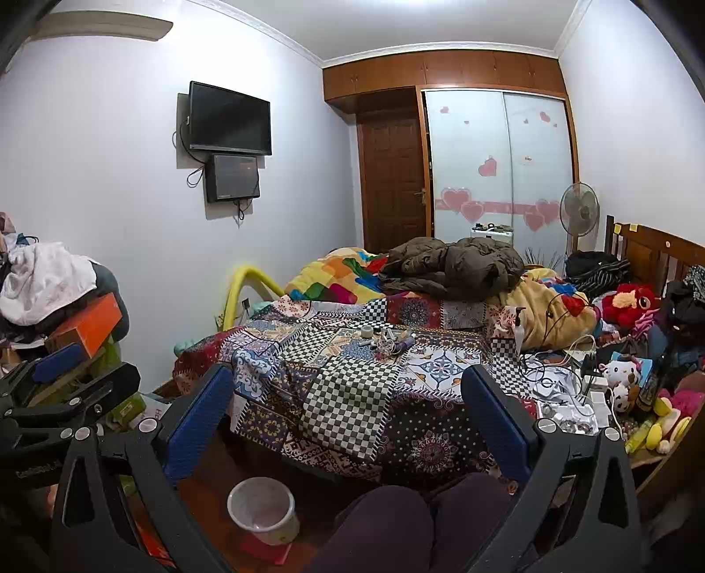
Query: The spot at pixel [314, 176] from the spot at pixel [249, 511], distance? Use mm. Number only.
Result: 2555
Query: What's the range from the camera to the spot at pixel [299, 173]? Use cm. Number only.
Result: 221.1
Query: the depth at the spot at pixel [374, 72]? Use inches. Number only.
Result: 83.0
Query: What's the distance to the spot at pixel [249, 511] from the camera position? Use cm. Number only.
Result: 58.9
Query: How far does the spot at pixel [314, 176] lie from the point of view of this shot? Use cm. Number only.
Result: 243.4
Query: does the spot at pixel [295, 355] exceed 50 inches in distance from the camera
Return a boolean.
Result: false
